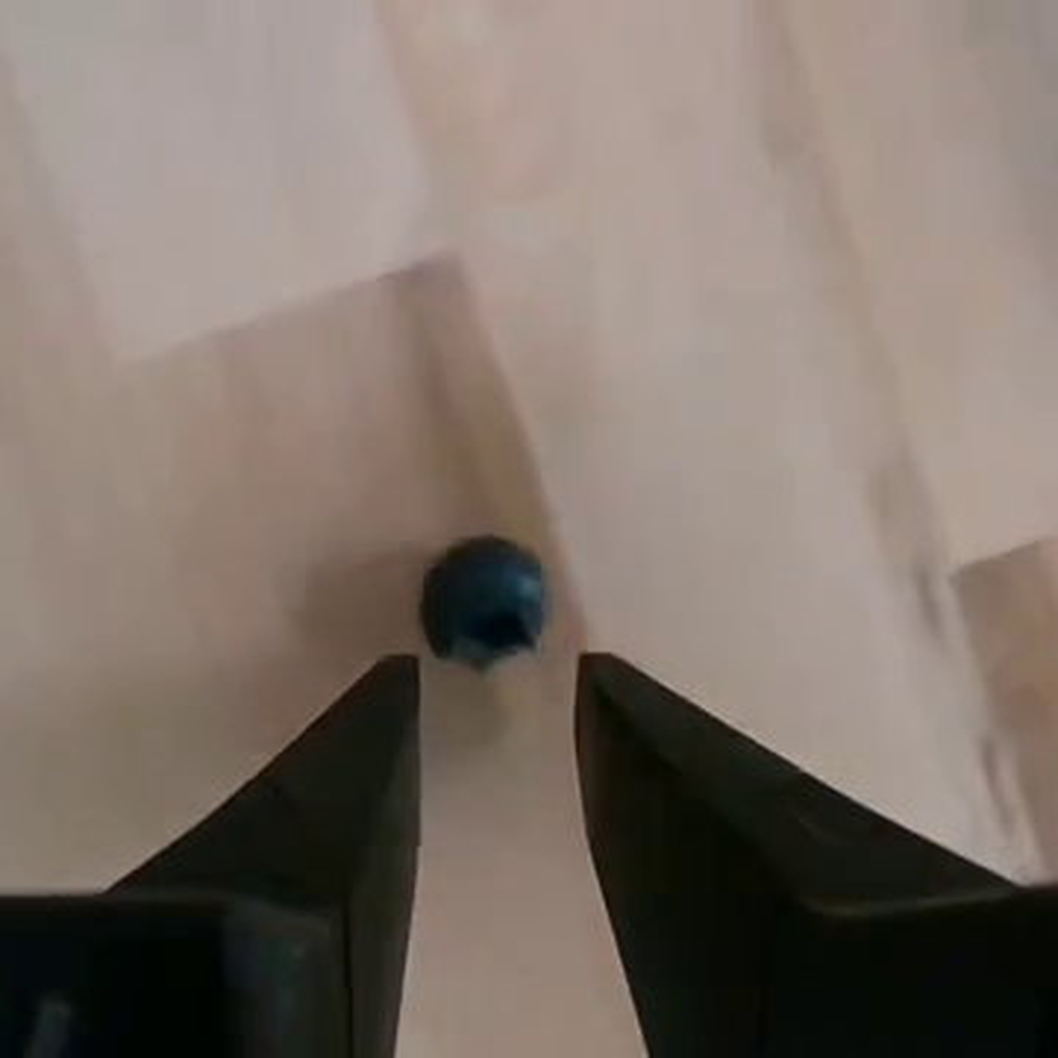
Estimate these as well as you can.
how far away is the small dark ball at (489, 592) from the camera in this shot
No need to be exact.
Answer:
The depth of the small dark ball at (489, 592) is 4 inches.
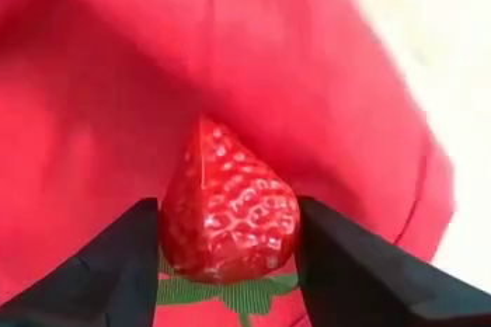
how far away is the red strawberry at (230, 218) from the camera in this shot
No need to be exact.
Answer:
The depth of the red strawberry at (230, 218) is 3 inches.
